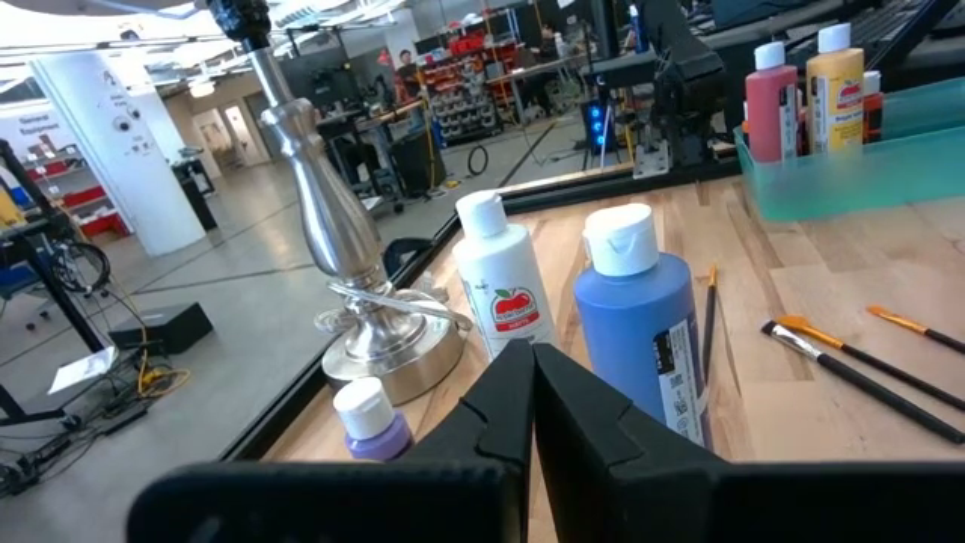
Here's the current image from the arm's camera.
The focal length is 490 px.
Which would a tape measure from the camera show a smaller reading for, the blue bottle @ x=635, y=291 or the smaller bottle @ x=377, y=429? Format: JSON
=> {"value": "the blue bottle"}
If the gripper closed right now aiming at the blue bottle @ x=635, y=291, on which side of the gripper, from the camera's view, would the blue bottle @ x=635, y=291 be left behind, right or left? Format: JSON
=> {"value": "right"}
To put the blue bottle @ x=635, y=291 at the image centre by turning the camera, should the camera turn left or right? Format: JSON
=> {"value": "right"}
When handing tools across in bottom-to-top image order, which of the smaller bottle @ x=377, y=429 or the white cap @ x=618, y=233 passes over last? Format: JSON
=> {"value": "the white cap"}
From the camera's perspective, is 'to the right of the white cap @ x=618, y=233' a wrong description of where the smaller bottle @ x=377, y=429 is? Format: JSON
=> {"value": "yes"}
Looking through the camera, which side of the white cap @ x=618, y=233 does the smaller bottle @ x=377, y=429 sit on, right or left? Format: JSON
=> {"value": "left"}
